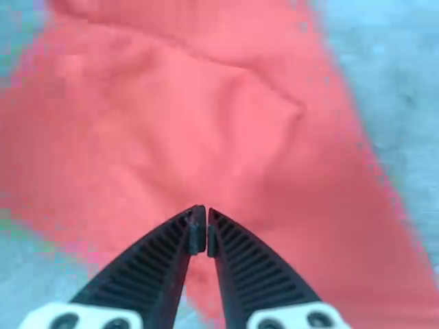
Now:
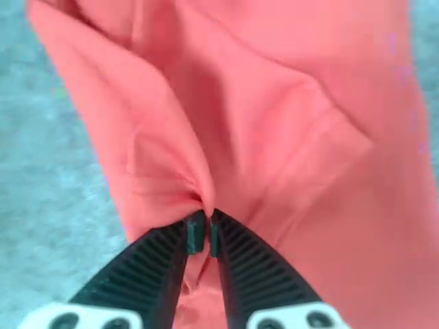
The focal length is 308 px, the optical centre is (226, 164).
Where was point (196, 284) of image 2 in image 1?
hidden
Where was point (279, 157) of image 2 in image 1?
[246, 132]
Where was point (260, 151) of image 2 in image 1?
[231, 129]
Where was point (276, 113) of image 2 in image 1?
[239, 98]
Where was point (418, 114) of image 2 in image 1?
[343, 88]
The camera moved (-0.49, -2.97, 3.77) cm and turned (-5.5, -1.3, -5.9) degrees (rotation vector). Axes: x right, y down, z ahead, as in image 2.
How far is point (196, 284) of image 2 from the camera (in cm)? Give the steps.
Same point in image 1: hidden, so can't triangulate
Estimated depth ≈ 14.6 cm
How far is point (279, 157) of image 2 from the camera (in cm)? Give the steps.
Same point in image 1: (246, 132)
Lens distortion: small
Without the rotation = (246, 132) rotated by (5.5, 1.3, 5.9) degrees = (258, 104)
Shift in y = 104 − 157 = -53 px
Pixels from centre = 104 − 164 = -60 px
Depth = (focal length × move down − pixels from centre × move ahead) / shift = (308 × (-2.97) − (-60) × 3.77) / (-53) = (-914.76 − (-226.2)) / (-53) = -688.56 / (-53) = 13.0 cm
